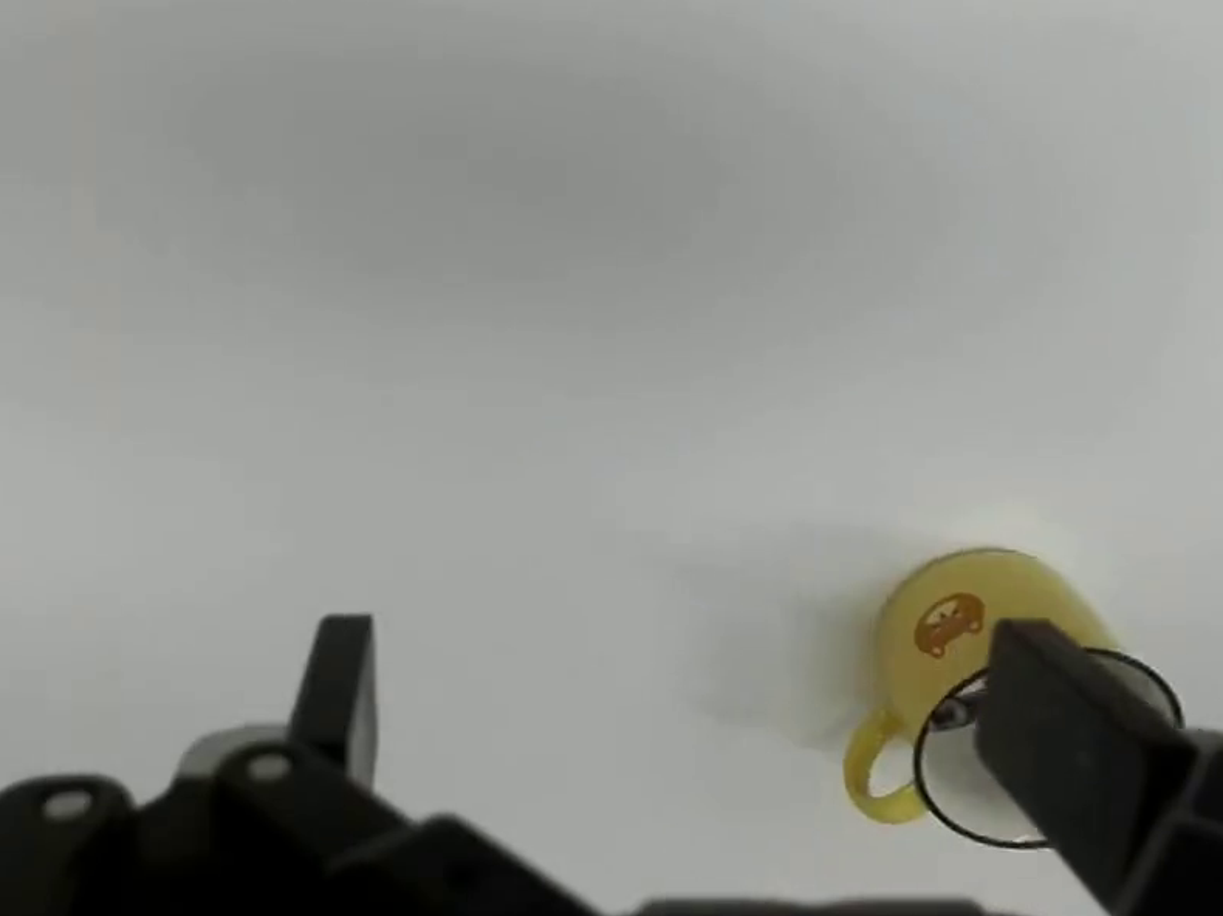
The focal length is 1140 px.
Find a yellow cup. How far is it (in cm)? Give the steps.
Position in the image: (980, 585)
Edge pixels: (844, 757), (1056, 574)
Apparent size = sqrt((1056 - 844)^2 + (757 - 574)^2) = 280 px
Physical size ≈ 11.9 cm
Distance = focal length * physical size / apparent size = 1140 * 11.9 / 280 = 48.5 cm
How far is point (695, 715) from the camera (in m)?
0.537
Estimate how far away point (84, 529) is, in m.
0.512
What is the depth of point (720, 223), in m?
0.427
